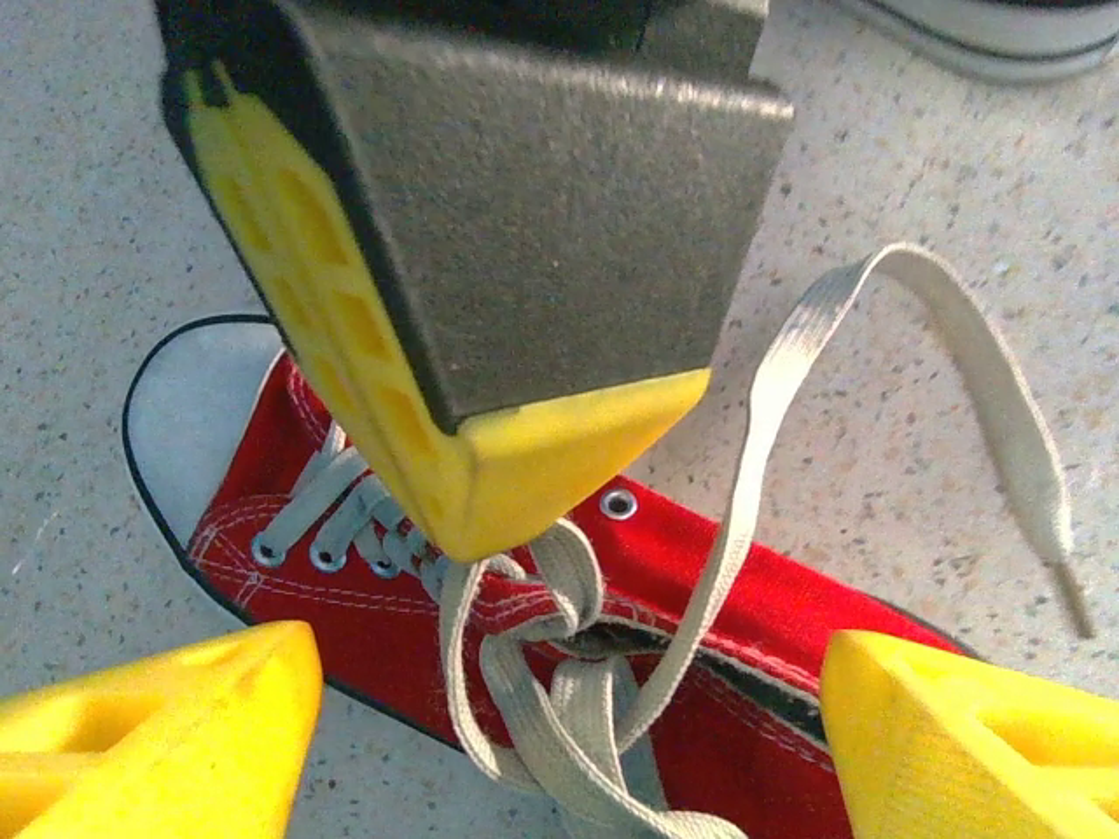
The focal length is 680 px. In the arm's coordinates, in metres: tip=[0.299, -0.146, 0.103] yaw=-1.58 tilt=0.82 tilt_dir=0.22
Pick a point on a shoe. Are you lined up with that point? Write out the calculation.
Shoe: at (988, 39)
Where the gripper would land if lowered vertically: (600, 664)
Gap right in the image ~ 0.102 m
Gap up in the image ~ 0.163 m
Image right, in the arm's axes = (cos(yaw), sin(yaw)) = (cos(-1.58), sin(-1.58)) = (-0.009, -1.000)
Image up, in the arm's axes = (-sin(yaw), cos(yaw)) = (1.000, -0.009)
Move = gap right * image right + gap up * image up = 0.102 * (-0.009, -1.000) + 0.163 * (1.000, -0.009) = (0.162, -0.103) m
Target = tip + move = (0.299, -0.146) + (0.162, -0.103) = (0.461, -0.249) m
Distance to move = sqrt(0.162**2 + (-0.103)**2) = 0.192 m
Lined up (within 0.02 m)? 0.192 >= 0.02, so no
